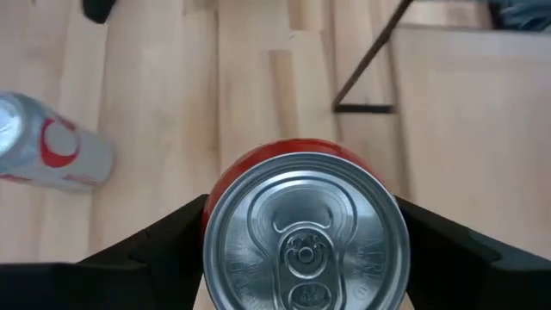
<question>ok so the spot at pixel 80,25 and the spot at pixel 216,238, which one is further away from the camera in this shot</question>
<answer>The spot at pixel 80,25.</answer>
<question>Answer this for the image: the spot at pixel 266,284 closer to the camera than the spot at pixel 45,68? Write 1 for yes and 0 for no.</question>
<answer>1</answer>
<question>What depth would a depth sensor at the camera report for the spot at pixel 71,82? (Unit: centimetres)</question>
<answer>32.5 cm.</answer>
